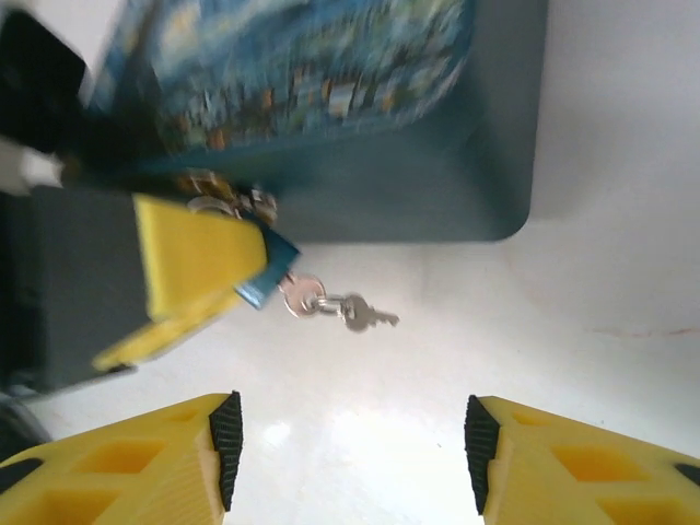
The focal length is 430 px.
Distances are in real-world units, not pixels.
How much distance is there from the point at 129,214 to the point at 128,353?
0.042 meters

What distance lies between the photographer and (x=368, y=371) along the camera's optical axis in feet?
0.642

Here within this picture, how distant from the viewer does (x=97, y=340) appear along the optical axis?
0.117m

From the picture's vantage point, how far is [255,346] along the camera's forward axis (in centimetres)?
23.6

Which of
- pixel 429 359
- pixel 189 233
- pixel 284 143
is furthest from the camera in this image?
pixel 429 359

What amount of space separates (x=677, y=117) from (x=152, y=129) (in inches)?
6.90

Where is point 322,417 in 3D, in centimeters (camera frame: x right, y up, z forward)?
(-1.2, -7.5, 20.6)

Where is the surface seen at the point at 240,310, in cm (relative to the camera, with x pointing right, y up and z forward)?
(-6.2, -2.7, 24.6)

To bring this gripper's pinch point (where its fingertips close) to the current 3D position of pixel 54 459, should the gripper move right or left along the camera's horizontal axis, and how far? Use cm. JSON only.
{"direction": "left", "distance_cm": 4.6}

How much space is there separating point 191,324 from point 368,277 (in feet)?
0.290

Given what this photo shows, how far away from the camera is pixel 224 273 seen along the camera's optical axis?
13.0 centimetres

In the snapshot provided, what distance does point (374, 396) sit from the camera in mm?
192

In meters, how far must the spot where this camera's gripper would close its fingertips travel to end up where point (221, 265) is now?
0.063

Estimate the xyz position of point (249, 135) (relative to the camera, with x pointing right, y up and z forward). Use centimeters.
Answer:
(-2.6, 3.4, 11.3)

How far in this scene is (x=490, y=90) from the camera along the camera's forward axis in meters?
0.094

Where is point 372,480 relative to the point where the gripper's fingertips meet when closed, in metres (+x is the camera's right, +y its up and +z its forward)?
(0.009, -0.062, 0.094)

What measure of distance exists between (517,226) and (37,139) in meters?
0.179

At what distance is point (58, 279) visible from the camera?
11.9cm

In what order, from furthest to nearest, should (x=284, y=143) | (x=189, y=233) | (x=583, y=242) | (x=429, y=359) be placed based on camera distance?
(x=429, y=359) > (x=583, y=242) > (x=189, y=233) > (x=284, y=143)

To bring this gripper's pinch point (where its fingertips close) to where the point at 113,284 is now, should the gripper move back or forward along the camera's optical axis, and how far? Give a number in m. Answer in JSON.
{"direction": "forward", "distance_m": 0.023}

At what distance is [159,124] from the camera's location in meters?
0.142

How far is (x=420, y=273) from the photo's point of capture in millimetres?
187

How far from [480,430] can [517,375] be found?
8.5cm

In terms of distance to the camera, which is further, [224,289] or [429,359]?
[429,359]

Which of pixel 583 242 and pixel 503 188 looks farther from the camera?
pixel 583 242

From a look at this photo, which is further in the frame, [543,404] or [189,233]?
[543,404]
